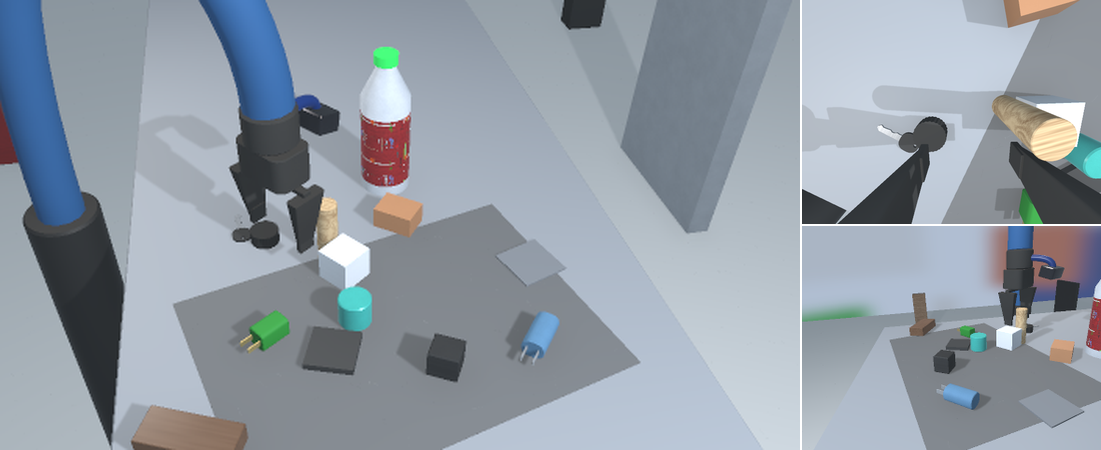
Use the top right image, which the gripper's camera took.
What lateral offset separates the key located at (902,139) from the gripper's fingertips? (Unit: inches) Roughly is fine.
3 inches left
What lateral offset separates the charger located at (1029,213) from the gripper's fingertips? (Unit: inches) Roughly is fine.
3 inches right
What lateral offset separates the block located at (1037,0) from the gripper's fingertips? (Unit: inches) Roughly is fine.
2 inches right
